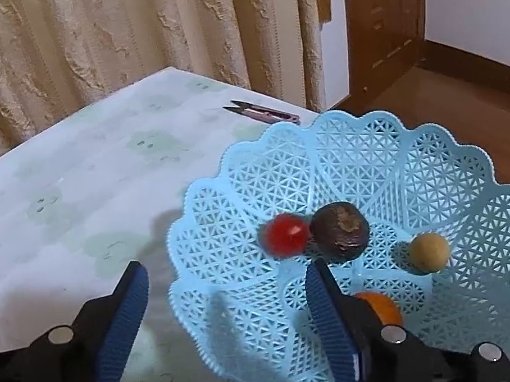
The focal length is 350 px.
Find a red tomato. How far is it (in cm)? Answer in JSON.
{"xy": [286, 235], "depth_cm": 21.2}
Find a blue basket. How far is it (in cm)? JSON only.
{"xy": [444, 156], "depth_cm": 20.9}
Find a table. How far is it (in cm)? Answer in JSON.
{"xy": [51, 202], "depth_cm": 32.8}
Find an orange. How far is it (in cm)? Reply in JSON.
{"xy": [385, 306], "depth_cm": 14.8}
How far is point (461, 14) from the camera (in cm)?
163.4
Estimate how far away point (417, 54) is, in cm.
195.9
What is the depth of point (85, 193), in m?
0.327
